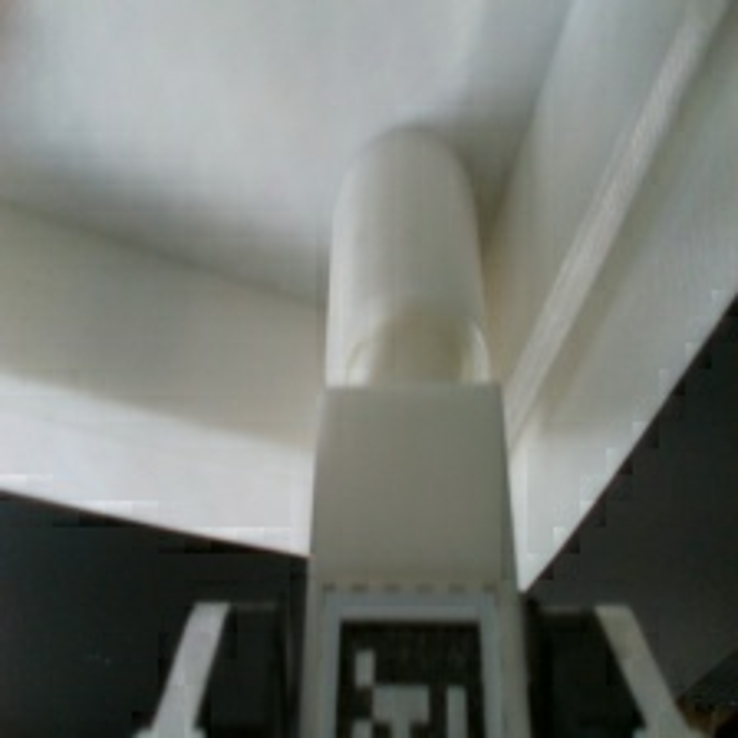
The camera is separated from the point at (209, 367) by 0.115 meters.
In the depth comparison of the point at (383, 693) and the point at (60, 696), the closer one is the point at (383, 693).
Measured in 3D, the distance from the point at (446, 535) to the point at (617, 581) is 0.157 meters.
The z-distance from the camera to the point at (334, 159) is 0.110 meters.
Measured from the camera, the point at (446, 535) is 0.076 meters away.
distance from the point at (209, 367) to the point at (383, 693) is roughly 0.069 meters
